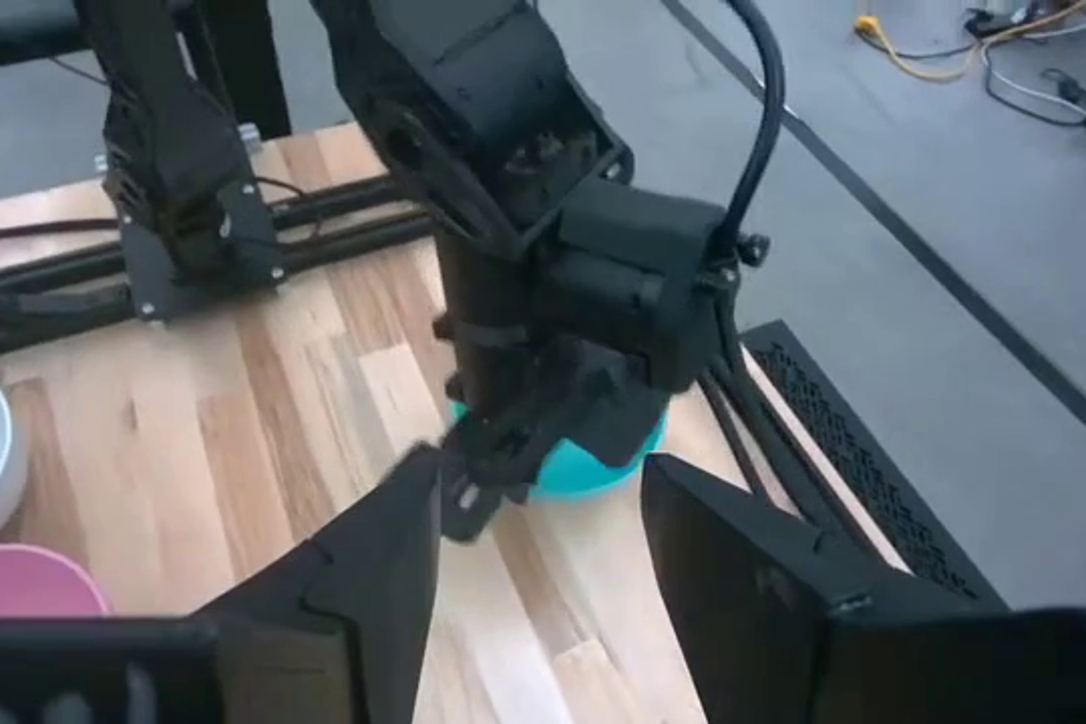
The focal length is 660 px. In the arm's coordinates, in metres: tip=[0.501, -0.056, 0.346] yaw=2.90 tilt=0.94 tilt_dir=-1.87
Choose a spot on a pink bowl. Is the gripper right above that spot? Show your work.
Pink bowl: at (1, 582)
Spot straight below the gripper: (452, 705)
Offset right in the image ≈ -0.270 m
Offset up in the image ≈ 0.055 m
Image right, in the arm's axes = (cos(yaw), sin(yaw)) = (cos(2.90), sin(2.90)) = (-0.971, 0.239)
Image up, in the arm's axes = (-sin(yaw), cos(yaw)) = (-0.239, -0.971)
Move = offset right · image right + offset up · image up = -0.270 · (-0.971, 0.239) + 0.055 · (-0.239, -0.971) = (0.249, -0.118) m
Goal = tip + move = (0.501, -0.056) + (0.249, -0.118) = (0.750, -0.174) m
Length of the move = √(0.249² + (-0.118)²) = 0.276 m
Lined up (within 0.02 m)? 0.276 ≥ 0.02, so no
